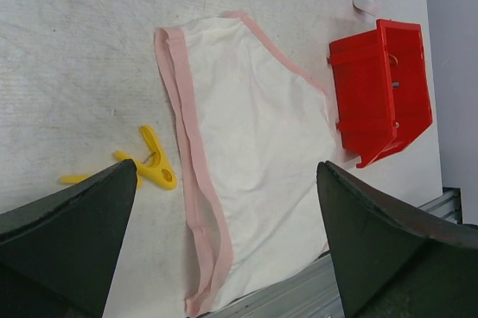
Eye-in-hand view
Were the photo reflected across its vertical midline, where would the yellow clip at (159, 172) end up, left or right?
right
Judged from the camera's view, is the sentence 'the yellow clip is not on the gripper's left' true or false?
false
